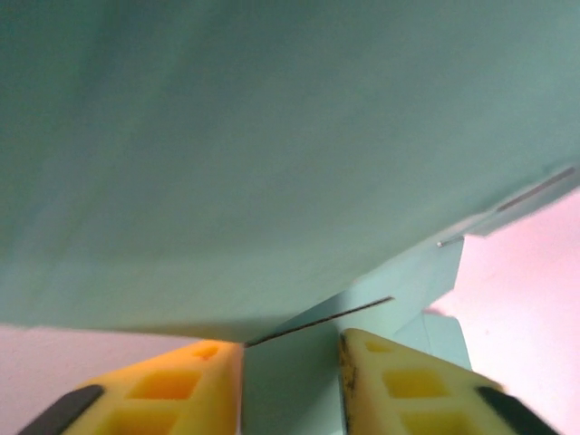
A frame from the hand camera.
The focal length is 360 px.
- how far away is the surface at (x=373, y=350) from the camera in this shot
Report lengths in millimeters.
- 81 mm
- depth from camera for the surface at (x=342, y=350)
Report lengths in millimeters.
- 87 mm
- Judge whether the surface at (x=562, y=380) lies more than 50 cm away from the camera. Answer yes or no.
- no
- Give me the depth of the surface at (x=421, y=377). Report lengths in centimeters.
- 7.1 cm
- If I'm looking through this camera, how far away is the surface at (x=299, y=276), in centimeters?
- 7.1 cm
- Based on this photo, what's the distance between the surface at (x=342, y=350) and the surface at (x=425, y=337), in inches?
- 5.4 in
